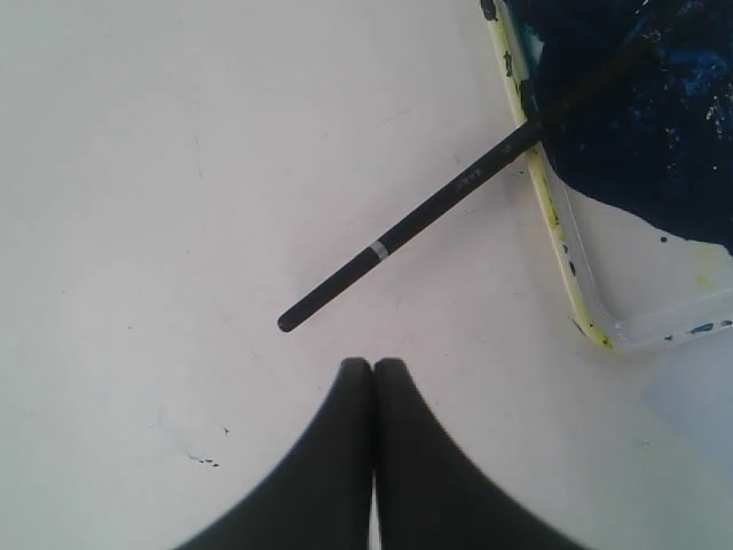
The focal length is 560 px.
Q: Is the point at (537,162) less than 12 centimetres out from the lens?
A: No.
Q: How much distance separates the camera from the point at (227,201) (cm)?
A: 28.2 centimetres.
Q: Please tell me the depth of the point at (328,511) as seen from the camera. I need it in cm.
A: 6.7 centimetres.
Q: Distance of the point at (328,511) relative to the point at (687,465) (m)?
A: 0.298 metres.
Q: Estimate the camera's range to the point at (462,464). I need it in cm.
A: 7.8 centimetres.
